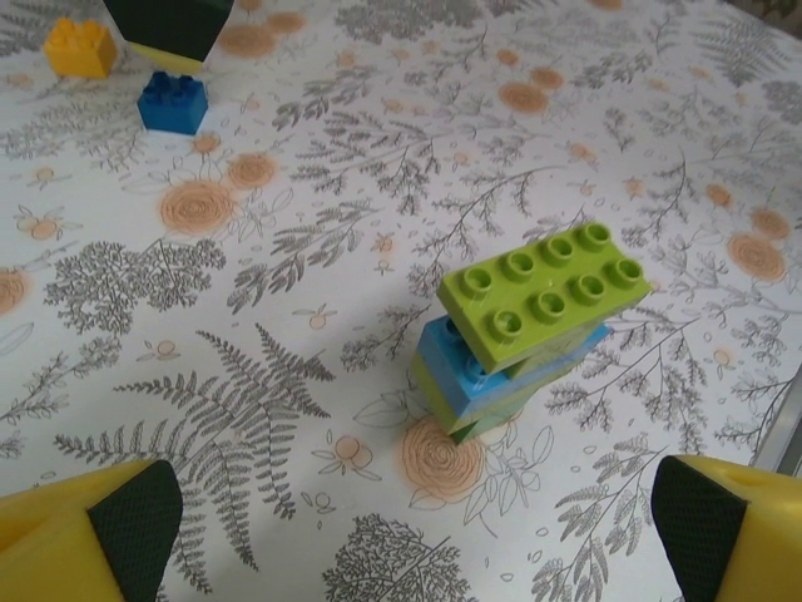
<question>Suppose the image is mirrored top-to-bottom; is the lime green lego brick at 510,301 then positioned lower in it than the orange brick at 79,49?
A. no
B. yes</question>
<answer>A</answer>
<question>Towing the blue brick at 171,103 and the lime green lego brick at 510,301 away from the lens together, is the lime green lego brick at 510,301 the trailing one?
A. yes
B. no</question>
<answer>A</answer>
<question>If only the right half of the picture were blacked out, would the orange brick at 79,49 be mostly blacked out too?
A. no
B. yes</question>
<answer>A</answer>
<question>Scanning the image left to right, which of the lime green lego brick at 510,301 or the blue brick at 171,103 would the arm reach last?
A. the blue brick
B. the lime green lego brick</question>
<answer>B</answer>
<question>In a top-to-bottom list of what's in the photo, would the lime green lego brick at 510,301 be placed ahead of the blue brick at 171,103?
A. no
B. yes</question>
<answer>A</answer>
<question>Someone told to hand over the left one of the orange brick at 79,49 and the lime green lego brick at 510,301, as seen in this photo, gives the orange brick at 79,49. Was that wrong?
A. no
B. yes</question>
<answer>A</answer>
